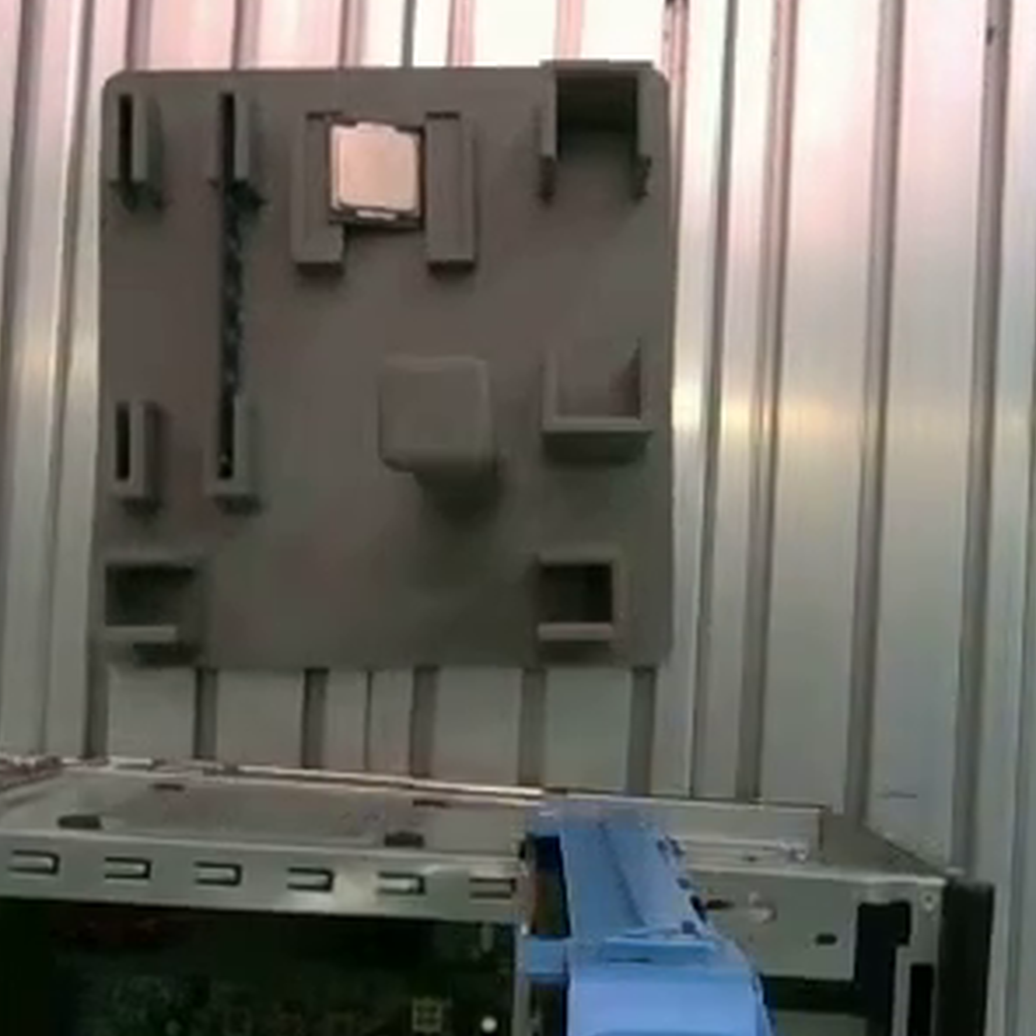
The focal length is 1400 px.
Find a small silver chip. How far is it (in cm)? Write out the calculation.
Pixel: (369, 159)
Opposite edges: (376, 124), (376, 222)
Span in pixels = 222 - 124 = 98 px
Actual span ≈ 3.5 cm
Depth = focal length · actual span / span in pixels = 1400 · 3.5 / 98 = 50.0 cm
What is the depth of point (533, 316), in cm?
50.3
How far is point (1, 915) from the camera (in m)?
0.477
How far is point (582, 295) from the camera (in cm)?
50.4
